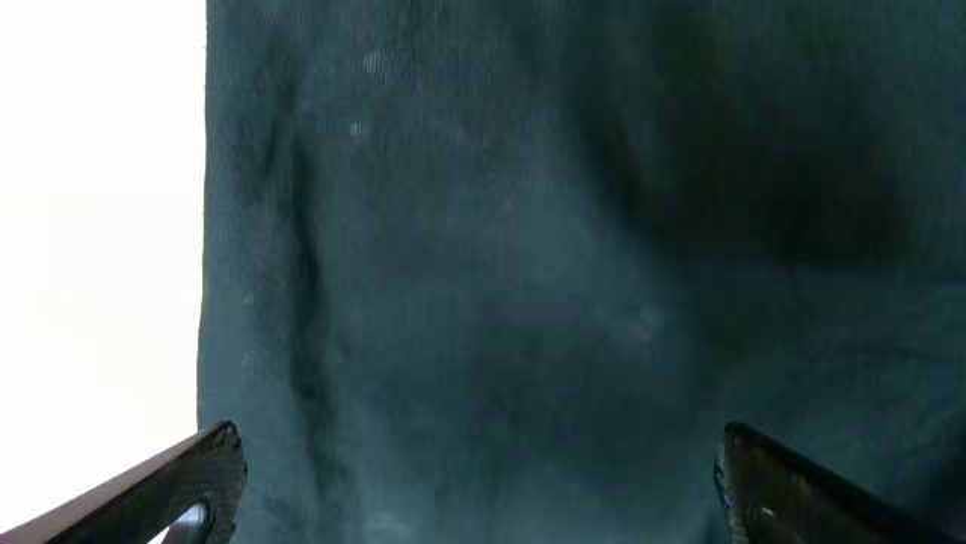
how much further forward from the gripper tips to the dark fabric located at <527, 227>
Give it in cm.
5.3 cm

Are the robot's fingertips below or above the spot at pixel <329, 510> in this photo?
above

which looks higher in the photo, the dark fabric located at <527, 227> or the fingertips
the dark fabric located at <527, 227>

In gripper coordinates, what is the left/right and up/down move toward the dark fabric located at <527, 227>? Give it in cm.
1.2 cm to the right; 2.5 cm up

